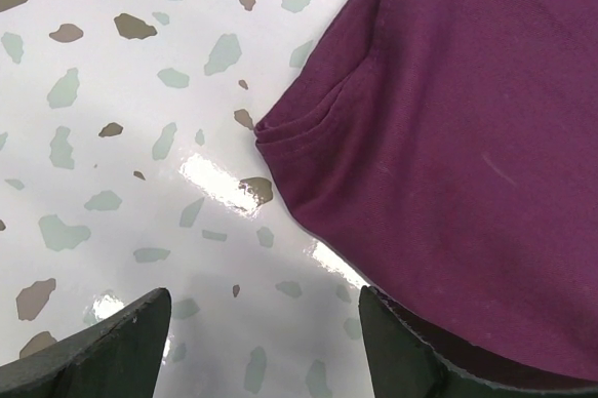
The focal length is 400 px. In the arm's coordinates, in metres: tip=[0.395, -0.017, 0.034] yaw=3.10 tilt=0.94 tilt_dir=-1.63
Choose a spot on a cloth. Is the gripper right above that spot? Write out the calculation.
Cloth: at (435, 142)
Where the gripper would land: (266, 292)
Gap right in the image ≈ 0.072 m
Gap up in the image ≈ 0.065 m
Image right, in the arm's axes = (cos(yaw), sin(yaw)) = (cos(3.10), sin(3.10)) = (-0.999, 0.042)
Image up, in the arm's axes = (-sin(yaw), cos(yaw)) = (-0.042, -0.999)
Move = gap right × image right + gap up × image up = 0.072 × (-0.999, 0.042) + 0.065 × (-0.042, -0.999) = (-0.075, -0.062) m
Target = tip + move = (0.395, -0.017) + (-0.075, -0.062) = (0.320, -0.079) m
Distance to move = √((-0.075)² + (-0.062)²) = 0.097 m
Lined up (within 0.02 m)? 0.097 ≥ 0.02, so no
